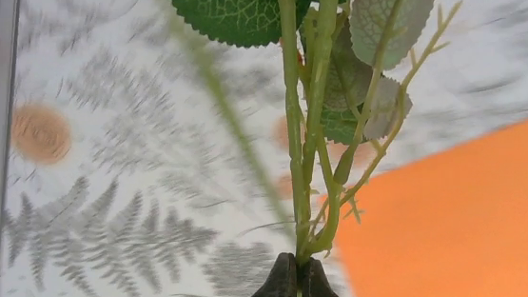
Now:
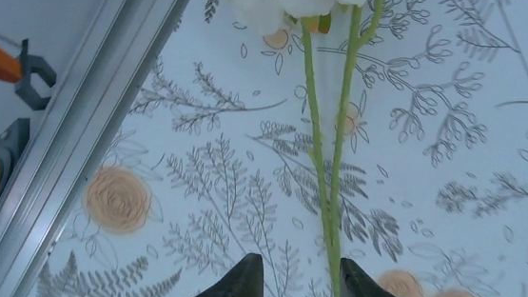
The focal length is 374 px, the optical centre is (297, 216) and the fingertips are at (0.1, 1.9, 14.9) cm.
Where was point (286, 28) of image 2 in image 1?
out of view
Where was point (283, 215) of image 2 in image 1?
[177, 98]
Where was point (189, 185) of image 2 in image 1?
[92, 99]
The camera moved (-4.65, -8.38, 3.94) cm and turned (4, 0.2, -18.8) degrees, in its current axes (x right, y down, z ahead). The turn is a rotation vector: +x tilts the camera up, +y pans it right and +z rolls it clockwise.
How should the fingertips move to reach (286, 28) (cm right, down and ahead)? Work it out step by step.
Same point in image 1: out of view, so can't triangulate
Depth: about 19.3 cm
Right of the camera = (x - centre x) * depth / focal length = (286 - 297) * 19.3 / 374 = -0.6 cm
Down from the camera = (y - centre y) * depth / focal length = (28 - 216) * 19.3 / 374 = -9.7 cm
From the fingertips = (right, down, depth) - fingertips = (-0.6, -9.7, 19.3) - (0.1, 1.9, 14.9) = (-0.7, -11.6, 4.4) cm
Between the fingers? no
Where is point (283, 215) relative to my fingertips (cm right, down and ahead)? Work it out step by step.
Same point in image 1: (177, 98)
Lens distortion: small
With the camera's turn undone = (177, 98) rotated by (-4, -0.2, 18.8) degrees = (218, 94)
Parallax in y = 94 - 215 = -121 px
Pixels from centre = 94 - 216 = -122 px
Depth = (focal length * move down - pixels from centre * move ahead) / parallax = (374 * (-8.38) - (-122) * 3.94) / (-121) = (-3134.12 - (-480.68)) / (-121) = -2653.44 / (-121) = 21.9 cm
Right of the camera = (x - centre x) * depth / focal length = (283 - 297) * 21.9 / 374 = -0.8 cm
Down from the camera = (y - centre y) * depth / focal length = (215 - 216) * 21.9 / 374 = -0.1 cm
From the fingertips = (right, down, depth) - fingertips = (-0.8, -0.1, 21.9) - (0.1, 1.9, 14.9) = (-0.9, -2.0, 7.0) cm
Between the fingers? no
